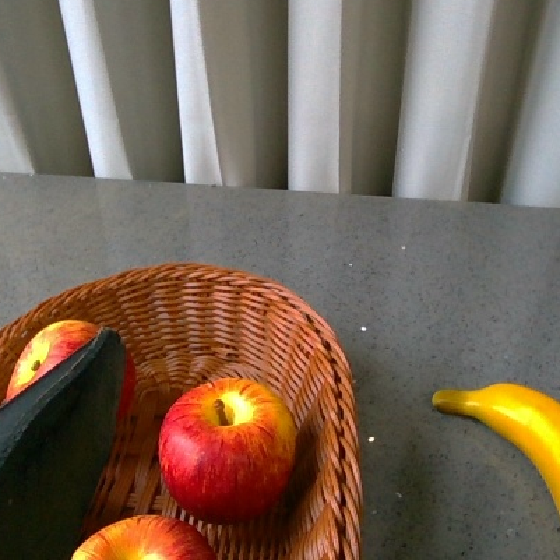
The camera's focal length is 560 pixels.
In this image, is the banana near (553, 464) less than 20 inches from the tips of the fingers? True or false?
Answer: True.
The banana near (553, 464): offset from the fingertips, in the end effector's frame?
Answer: Right 5.8 inches / down 8.6 inches / forward 5.5 inches.
